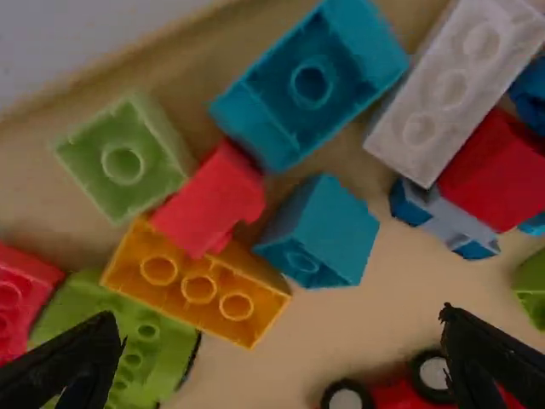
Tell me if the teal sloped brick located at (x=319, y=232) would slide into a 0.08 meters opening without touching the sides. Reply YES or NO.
YES.

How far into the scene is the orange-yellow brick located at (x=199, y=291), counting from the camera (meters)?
0.127

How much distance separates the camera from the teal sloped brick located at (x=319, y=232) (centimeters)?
11.4

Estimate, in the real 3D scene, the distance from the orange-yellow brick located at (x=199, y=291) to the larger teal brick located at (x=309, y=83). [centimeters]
8.5

